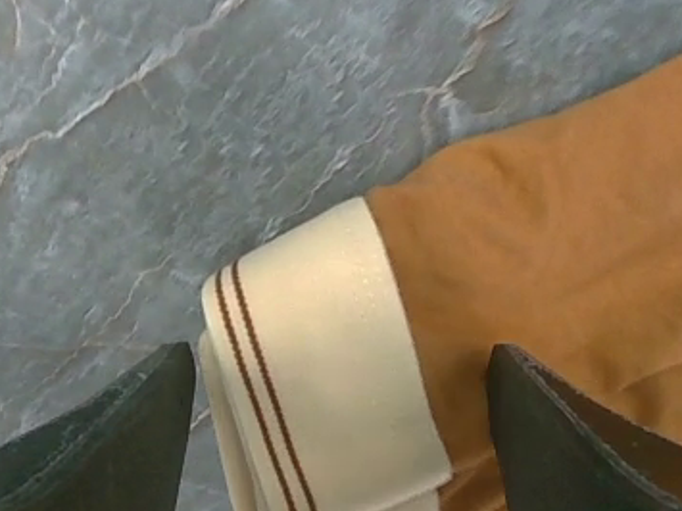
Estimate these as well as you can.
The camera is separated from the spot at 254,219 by 16.1 centimetres.
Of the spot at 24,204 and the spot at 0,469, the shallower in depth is the spot at 0,469.
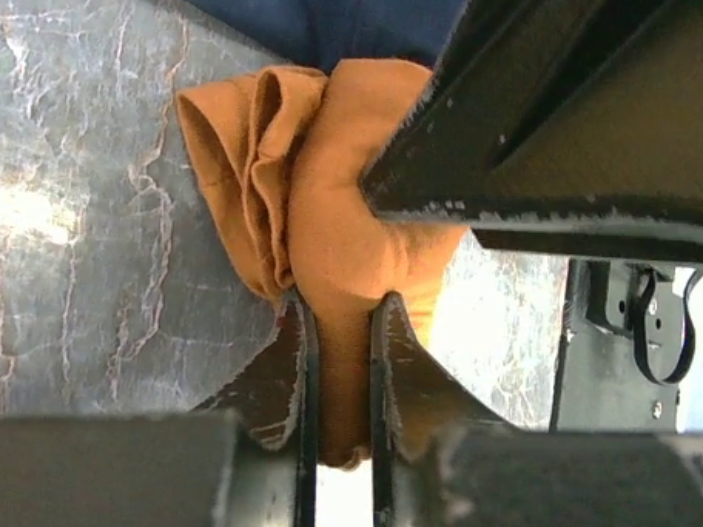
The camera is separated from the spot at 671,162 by 8.6 centimetres.
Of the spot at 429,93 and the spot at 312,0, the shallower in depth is the spot at 429,93.
